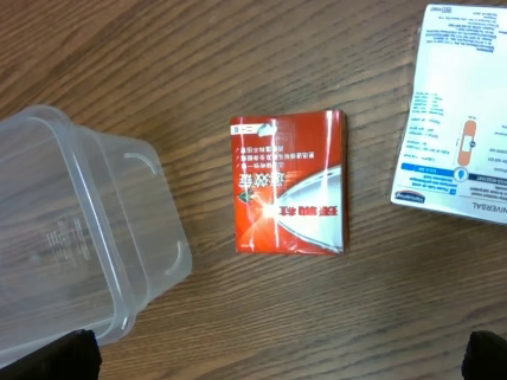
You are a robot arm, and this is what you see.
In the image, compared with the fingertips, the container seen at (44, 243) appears higher.
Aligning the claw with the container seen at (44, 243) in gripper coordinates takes 20.4 cm left and 9.3 cm down.
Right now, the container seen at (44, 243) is 31.3 cm from the gripper tips.
